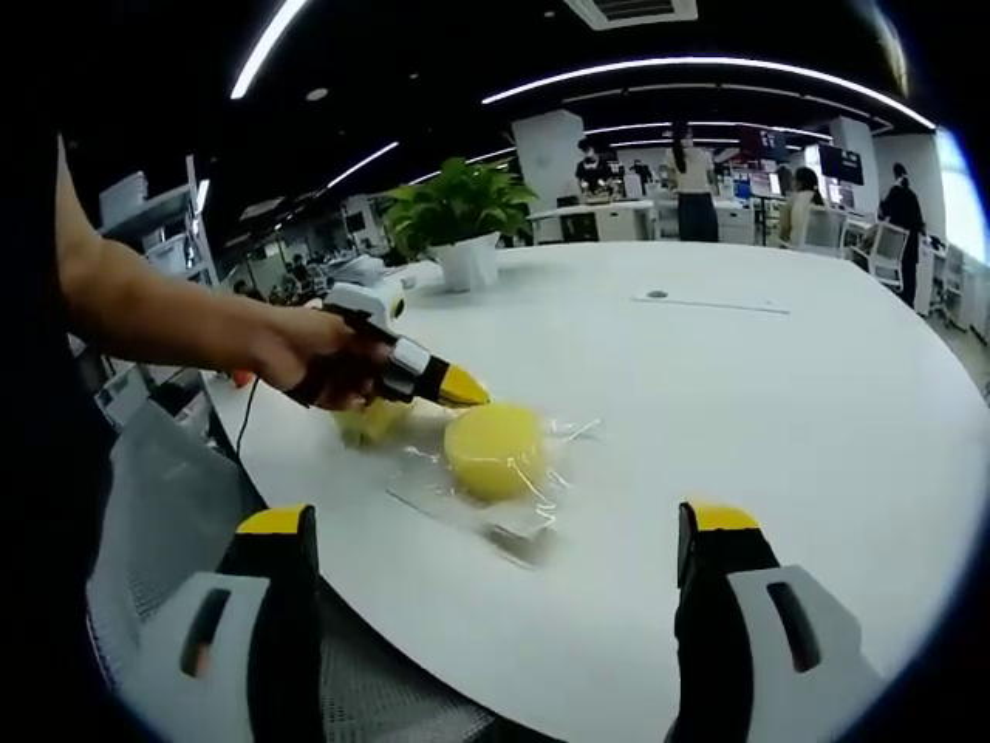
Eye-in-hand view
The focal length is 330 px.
### width check, the round yellow silicone block at <492, 445> vs 2 inches: is it wider
Yes or no?
Yes

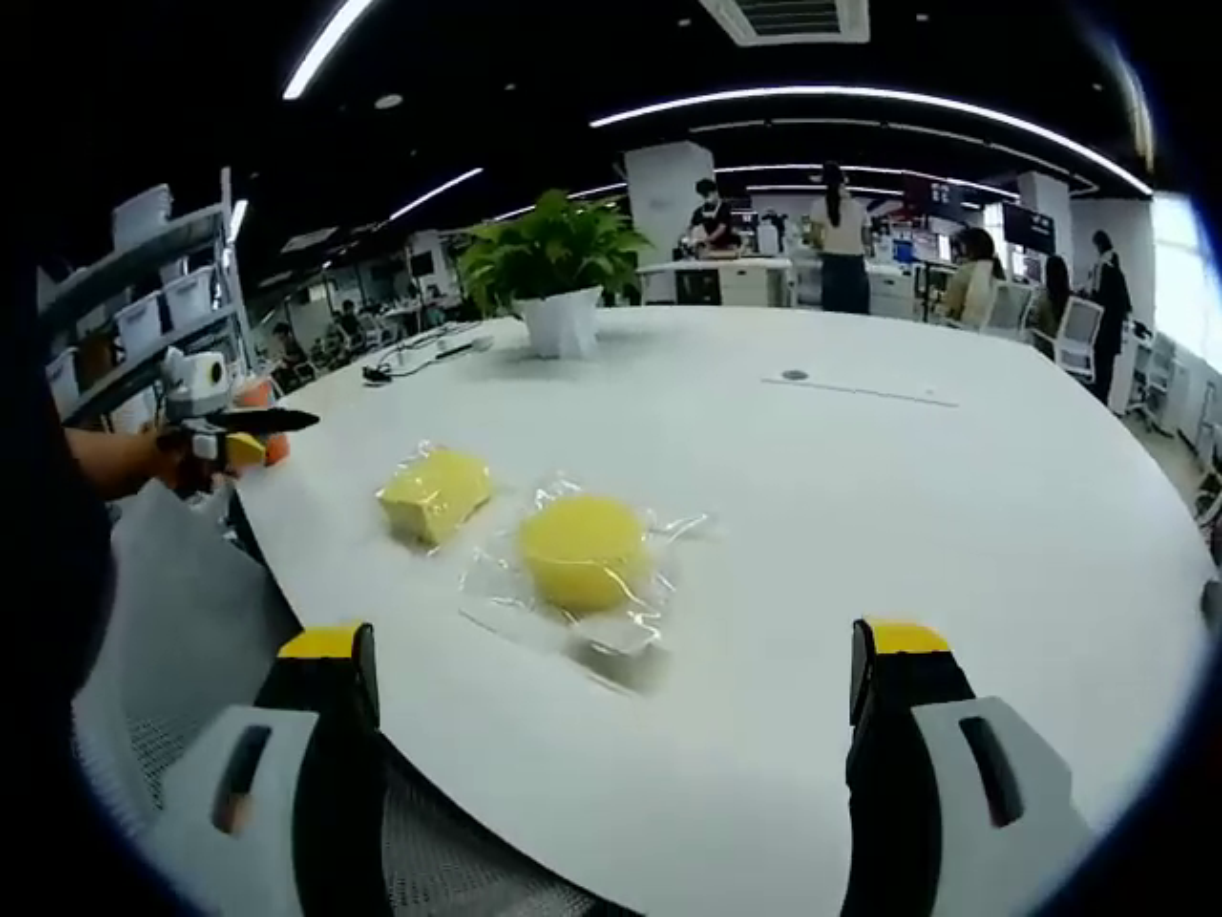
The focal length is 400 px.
### width check, the yellow silicone block at <583, 543> vs 1 inch: is it wider
Yes or no?
Yes

